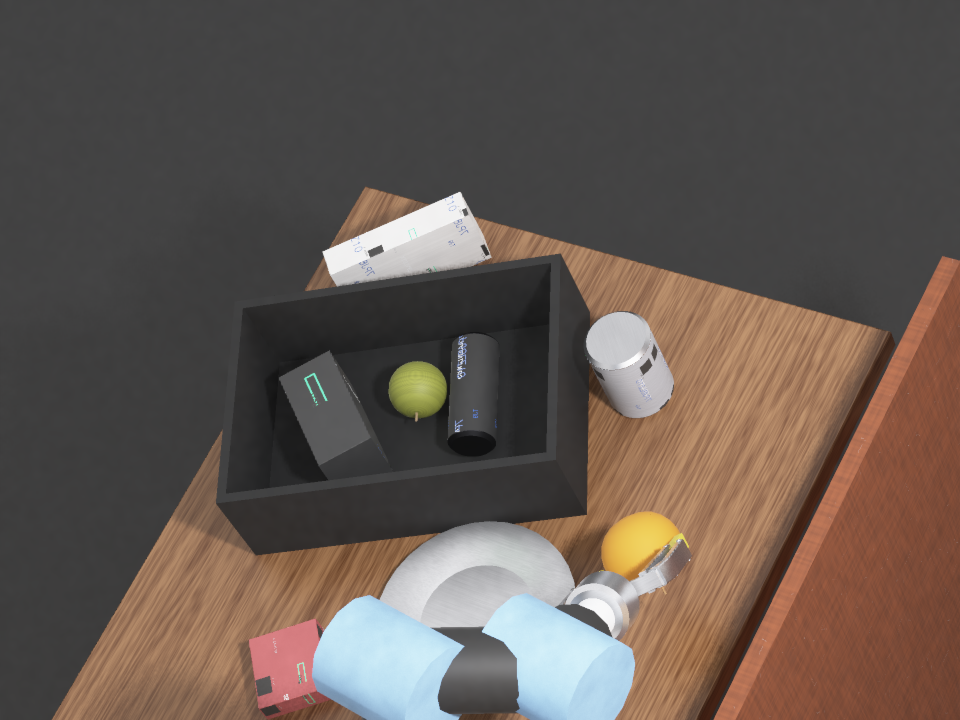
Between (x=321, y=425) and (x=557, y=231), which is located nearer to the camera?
(x=321, y=425)

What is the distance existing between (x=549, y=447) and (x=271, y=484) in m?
0.385

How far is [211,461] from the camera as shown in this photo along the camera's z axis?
3.326m

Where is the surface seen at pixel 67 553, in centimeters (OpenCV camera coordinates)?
(-58.2, 27.3, 412.8)

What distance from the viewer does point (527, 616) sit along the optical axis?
262.9cm

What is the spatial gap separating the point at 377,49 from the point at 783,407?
149.8 cm

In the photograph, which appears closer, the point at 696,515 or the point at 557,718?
the point at 557,718

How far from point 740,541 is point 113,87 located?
6.038 ft

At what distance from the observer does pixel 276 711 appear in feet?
10.207

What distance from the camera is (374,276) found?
3.325 meters

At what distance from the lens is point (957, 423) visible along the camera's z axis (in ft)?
10.095

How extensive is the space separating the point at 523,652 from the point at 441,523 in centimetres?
57.0

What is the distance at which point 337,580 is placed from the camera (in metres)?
3.189

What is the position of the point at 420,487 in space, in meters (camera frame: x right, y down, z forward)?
(-0.063, 0.135, 3.099)

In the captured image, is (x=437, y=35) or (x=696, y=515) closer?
(x=696, y=515)

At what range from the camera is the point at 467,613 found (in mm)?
3113

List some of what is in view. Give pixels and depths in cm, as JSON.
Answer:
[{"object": "can", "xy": [629, 364], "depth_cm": 309.2}]

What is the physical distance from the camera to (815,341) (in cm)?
316.6
